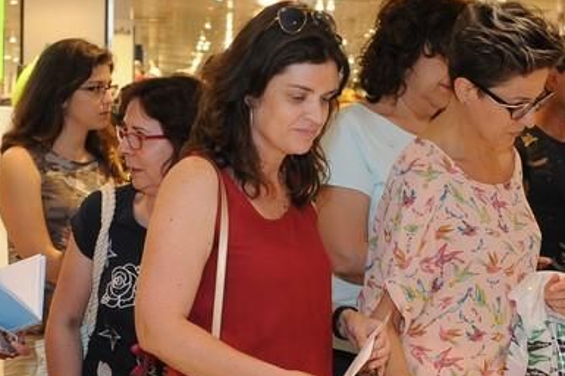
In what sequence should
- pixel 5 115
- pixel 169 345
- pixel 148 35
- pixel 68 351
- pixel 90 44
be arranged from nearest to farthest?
pixel 169 345
pixel 68 351
pixel 90 44
pixel 5 115
pixel 148 35

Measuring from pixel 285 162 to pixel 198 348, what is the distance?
0.48 metres

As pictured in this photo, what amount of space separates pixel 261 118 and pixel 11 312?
655mm

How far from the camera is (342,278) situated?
9.86 feet

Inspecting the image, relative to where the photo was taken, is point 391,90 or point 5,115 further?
point 5,115

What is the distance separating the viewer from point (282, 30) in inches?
91.1

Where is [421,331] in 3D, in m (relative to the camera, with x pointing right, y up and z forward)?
(0.28, -0.29, 2.64)

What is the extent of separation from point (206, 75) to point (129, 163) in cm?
69

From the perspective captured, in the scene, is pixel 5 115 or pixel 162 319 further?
pixel 5 115

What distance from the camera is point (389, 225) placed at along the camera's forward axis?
2684 millimetres

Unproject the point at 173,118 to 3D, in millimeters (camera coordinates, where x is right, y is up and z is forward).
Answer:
(-256, 163, 3082)

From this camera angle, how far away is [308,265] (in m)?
2.39

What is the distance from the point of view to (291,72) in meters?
2.31

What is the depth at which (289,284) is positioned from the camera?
92.0 inches

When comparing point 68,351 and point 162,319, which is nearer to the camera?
point 162,319

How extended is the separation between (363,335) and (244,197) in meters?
0.41

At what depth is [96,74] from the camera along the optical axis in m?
4.08

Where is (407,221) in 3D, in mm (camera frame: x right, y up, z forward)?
(253, -68, 2650)

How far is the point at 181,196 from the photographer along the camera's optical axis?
7.37 ft

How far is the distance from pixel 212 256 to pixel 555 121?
243 cm

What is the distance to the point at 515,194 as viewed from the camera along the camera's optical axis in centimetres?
281

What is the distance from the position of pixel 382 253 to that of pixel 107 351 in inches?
28.4

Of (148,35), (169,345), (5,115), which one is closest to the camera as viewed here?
(169,345)
